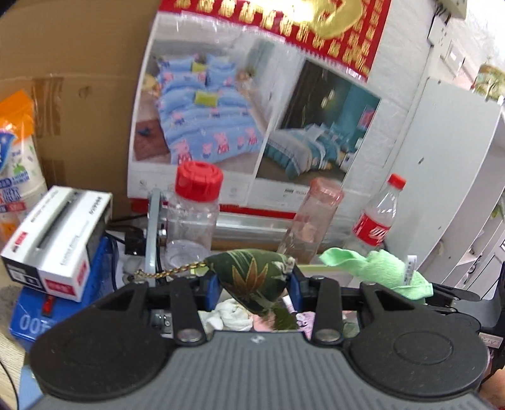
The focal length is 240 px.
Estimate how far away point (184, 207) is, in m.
0.263
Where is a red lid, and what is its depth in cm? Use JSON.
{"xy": [199, 181], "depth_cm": 23.8}
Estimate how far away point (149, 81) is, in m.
0.253
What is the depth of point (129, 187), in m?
0.326
